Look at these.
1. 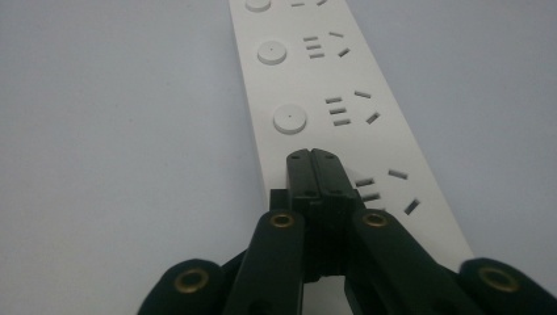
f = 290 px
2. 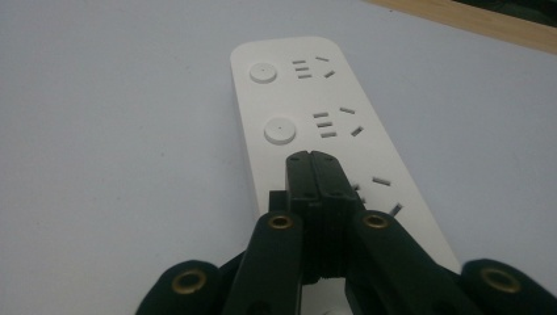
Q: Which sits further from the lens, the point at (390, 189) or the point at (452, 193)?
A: The point at (452, 193).
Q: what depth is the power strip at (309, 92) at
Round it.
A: 0.15 m.
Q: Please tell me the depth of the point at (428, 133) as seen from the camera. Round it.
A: 0.18 m.
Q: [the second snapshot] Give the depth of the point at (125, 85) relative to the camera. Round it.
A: 0.19 m.
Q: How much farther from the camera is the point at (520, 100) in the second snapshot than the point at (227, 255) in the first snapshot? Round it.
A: 0.07 m.
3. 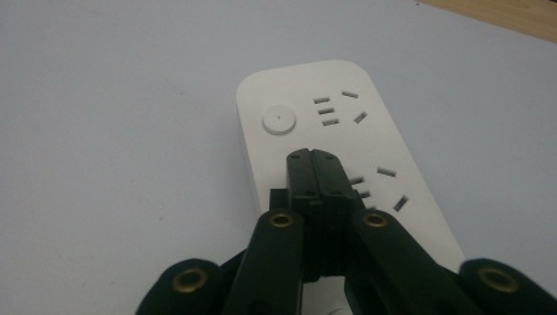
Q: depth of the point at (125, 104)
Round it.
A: 0.16 m.
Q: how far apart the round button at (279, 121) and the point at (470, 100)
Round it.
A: 0.14 m.
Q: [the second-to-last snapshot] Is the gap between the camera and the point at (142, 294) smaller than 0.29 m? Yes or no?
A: Yes.
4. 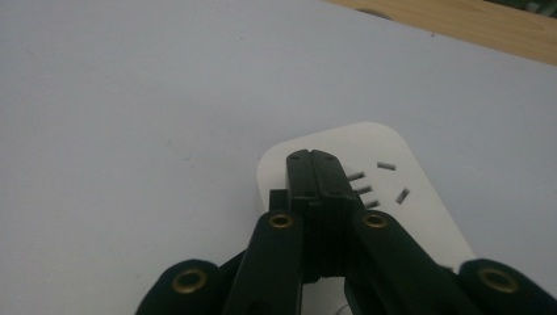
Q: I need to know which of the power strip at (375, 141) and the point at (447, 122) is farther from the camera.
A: The point at (447, 122).
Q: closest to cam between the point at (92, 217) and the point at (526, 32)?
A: The point at (92, 217).
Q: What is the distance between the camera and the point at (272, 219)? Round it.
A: 0.07 m.
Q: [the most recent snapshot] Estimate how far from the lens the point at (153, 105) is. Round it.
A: 0.17 m.
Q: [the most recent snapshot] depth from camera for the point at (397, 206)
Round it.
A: 0.11 m.
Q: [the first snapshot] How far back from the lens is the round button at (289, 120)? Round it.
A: 0.12 m.
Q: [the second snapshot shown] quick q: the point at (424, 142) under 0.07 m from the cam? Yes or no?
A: No.
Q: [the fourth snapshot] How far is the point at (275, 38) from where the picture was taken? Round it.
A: 0.20 m.
